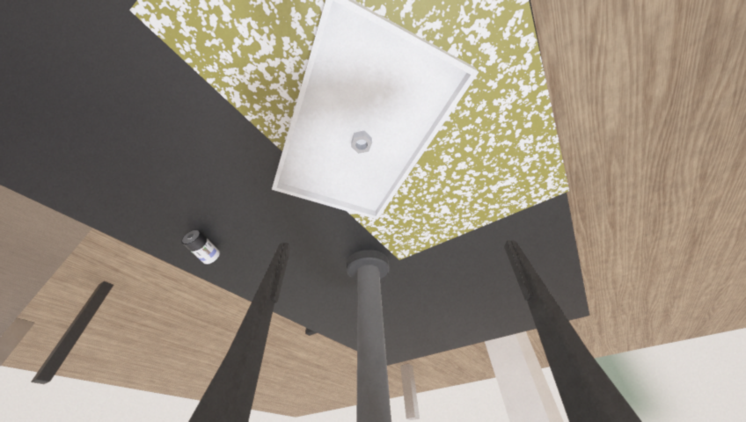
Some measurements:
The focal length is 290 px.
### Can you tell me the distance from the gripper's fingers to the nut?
27.5 centimeters

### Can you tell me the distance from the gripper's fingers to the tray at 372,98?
26.3 centimeters

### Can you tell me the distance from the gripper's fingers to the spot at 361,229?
39.7 centimeters

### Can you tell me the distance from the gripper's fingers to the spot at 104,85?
40.9 centimeters

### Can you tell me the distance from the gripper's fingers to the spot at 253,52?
29.3 centimeters

